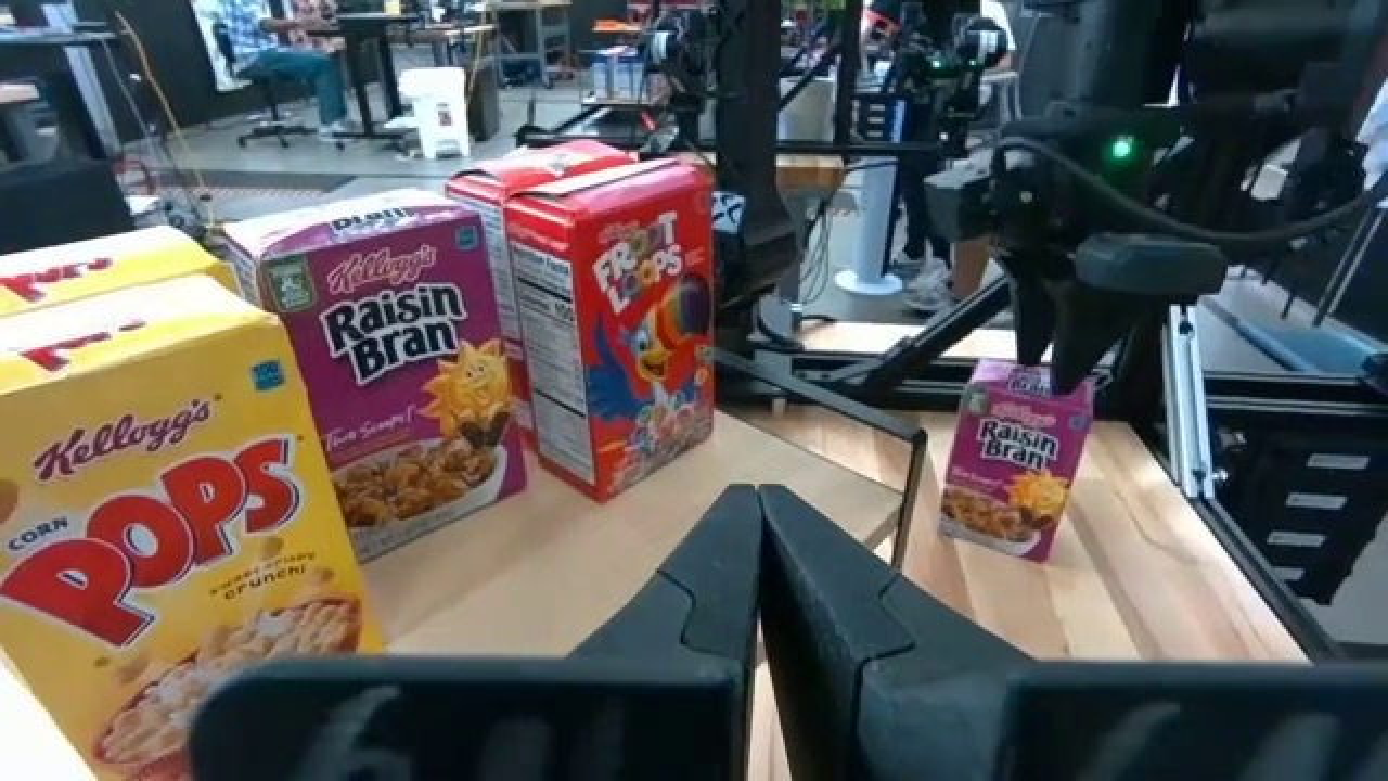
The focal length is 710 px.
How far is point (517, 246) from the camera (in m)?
0.259
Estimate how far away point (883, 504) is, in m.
0.297
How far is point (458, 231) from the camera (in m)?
0.239
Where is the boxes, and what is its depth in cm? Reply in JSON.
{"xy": [413, 380], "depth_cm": 24.8}
